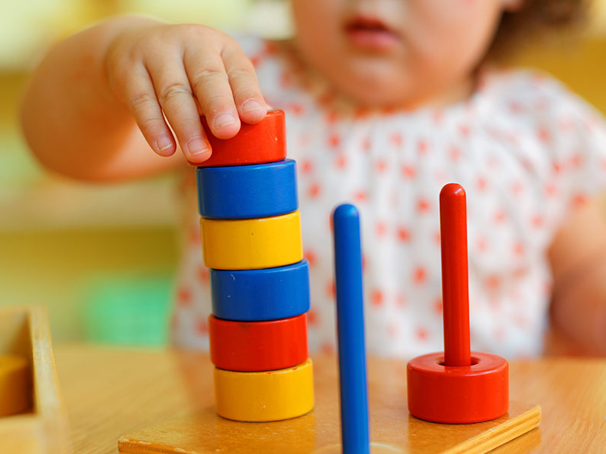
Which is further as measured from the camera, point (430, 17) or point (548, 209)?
point (548, 209)

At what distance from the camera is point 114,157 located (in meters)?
0.70

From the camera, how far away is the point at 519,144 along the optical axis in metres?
0.98

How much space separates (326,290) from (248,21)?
1144 mm

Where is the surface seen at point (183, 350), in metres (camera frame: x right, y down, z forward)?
(-0.11, 0.11, 0.78)

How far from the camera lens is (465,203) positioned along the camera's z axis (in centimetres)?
44

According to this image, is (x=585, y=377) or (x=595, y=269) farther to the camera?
(x=595, y=269)

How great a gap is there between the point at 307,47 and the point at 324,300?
0.25 m

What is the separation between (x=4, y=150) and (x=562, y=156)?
164 cm

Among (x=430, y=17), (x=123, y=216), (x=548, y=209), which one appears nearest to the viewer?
(x=430, y=17)

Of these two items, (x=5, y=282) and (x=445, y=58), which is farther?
(x=5, y=282)

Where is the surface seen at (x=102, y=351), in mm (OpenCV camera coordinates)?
(-176, 109, 768)

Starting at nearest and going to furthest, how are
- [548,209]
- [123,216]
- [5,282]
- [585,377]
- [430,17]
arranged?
[585,377] < [430,17] < [548,209] < [123,216] < [5,282]

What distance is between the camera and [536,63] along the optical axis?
194 centimetres

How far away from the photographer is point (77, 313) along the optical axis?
2.33 m

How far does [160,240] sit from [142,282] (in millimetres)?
124

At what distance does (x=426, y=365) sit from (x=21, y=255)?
6.66ft

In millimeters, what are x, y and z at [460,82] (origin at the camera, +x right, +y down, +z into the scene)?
(180, -165, 1018)

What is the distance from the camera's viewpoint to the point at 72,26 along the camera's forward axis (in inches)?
78.0

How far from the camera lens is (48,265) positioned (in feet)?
7.64

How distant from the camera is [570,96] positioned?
1.06 metres

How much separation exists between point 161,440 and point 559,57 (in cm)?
166

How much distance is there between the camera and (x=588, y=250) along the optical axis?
100 cm
